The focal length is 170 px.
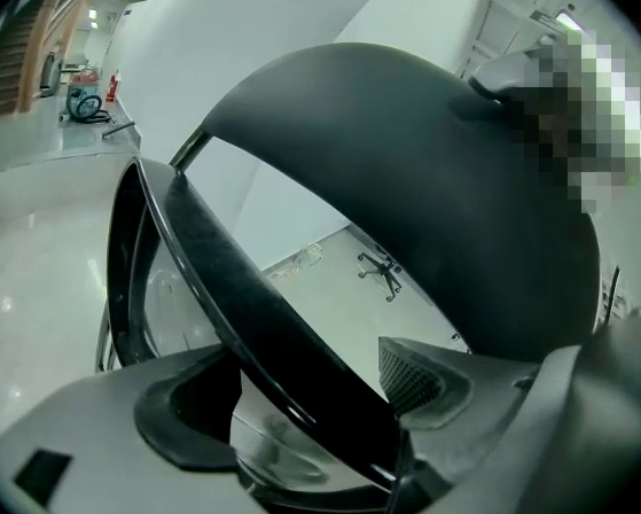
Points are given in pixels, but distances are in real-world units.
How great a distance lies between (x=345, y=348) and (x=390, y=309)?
0.85 meters

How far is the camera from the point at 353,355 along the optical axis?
0.96m

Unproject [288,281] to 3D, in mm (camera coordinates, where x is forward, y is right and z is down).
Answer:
(1099, -206, 159)

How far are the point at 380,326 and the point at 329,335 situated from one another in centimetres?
55.8

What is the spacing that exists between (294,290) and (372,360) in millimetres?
677

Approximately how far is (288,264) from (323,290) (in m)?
0.32

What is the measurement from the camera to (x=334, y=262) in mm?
1641

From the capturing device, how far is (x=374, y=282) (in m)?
1.83

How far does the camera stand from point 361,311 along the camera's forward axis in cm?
133.0

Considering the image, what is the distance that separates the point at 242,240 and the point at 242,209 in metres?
0.13

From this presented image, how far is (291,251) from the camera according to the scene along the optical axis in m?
1.15

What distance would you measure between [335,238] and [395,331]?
3.927ft

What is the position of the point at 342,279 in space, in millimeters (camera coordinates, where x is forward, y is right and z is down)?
(1503, 190, 194)

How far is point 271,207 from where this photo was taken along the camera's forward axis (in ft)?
1.86

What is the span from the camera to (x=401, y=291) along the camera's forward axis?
2.13 meters

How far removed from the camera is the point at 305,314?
985 millimetres

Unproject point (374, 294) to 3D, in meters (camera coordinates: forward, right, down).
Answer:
(1.649, 0.526, 0.362)

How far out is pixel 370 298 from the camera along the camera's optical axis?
5.094 feet
